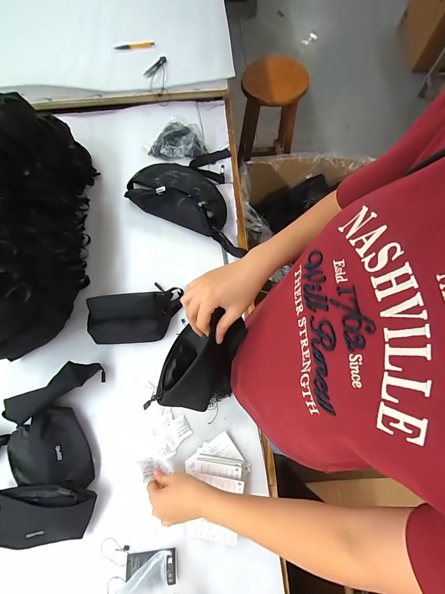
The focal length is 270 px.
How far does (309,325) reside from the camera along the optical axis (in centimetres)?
26.6

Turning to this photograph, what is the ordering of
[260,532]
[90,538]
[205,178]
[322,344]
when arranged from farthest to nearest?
[205,178] → [90,538] → [260,532] → [322,344]

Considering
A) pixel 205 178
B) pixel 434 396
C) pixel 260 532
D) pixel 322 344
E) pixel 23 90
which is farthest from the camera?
pixel 23 90

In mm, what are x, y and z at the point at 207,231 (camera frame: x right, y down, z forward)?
(-37, -166, 687)

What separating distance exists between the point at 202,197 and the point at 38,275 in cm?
40.9

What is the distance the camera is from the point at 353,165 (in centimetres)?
101.8

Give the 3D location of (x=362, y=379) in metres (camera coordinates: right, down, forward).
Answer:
(0.104, 0.062, 0.195)

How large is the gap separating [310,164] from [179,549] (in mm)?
1197

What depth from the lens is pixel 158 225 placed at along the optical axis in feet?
2.32

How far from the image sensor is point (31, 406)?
50.5cm

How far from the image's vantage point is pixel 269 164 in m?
1.04

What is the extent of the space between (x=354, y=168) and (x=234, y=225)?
637mm

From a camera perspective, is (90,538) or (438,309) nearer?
(438,309)

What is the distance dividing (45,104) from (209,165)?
1.772 ft

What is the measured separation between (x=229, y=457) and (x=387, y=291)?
1.523 feet

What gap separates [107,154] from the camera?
0.79 m

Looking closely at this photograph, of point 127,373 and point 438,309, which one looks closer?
point 438,309

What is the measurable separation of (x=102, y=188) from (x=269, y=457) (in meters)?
0.81

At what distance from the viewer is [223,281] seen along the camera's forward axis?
1.165 ft

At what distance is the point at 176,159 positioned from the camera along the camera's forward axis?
2.536 feet

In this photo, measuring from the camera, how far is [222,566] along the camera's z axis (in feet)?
1.57

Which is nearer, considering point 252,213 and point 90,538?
point 90,538

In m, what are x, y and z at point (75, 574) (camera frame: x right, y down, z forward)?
(-0.279, 0.526, 0.483)
